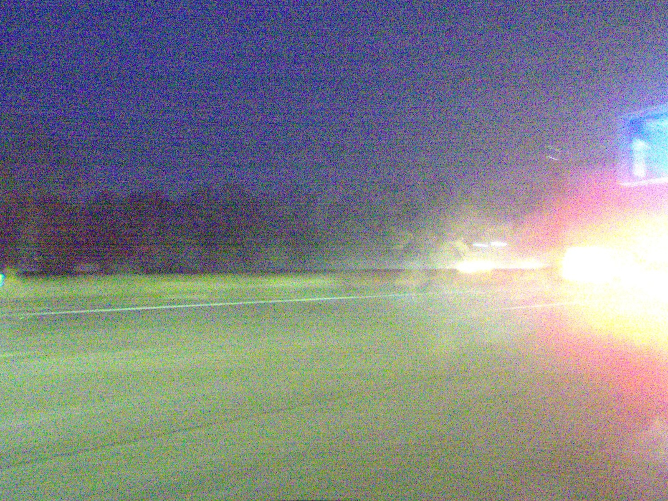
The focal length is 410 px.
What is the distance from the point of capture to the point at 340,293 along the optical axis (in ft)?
45.7

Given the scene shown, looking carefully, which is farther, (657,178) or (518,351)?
(657,178)

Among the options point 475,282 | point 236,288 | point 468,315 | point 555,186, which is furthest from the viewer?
point 555,186

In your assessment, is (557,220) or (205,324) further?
(557,220)

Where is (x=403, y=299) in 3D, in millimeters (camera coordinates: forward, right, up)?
(12471, 2065, -1412)

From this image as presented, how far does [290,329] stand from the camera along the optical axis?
7477mm

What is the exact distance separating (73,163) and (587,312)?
3435cm

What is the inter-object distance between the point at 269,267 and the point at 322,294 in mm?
3784

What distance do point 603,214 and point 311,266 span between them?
15.6m

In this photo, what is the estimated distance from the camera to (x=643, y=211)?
858 inches

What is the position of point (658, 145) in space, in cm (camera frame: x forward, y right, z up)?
(2098, 1587, 497)

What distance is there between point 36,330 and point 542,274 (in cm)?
1921

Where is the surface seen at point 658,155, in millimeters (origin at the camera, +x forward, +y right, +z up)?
(21032, 15902, 4477)

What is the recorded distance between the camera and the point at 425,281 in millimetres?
17045

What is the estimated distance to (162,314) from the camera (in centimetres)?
859

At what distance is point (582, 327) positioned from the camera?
8687mm

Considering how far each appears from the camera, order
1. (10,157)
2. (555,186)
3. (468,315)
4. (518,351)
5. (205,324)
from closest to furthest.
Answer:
1. (518,351)
2. (205,324)
3. (468,315)
4. (555,186)
5. (10,157)

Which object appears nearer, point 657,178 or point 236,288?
point 236,288

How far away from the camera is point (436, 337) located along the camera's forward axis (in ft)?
24.0

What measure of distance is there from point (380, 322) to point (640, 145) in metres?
20.6

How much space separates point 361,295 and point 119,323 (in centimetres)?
770

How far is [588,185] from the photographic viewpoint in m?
23.0

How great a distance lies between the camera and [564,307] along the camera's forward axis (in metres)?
11.7
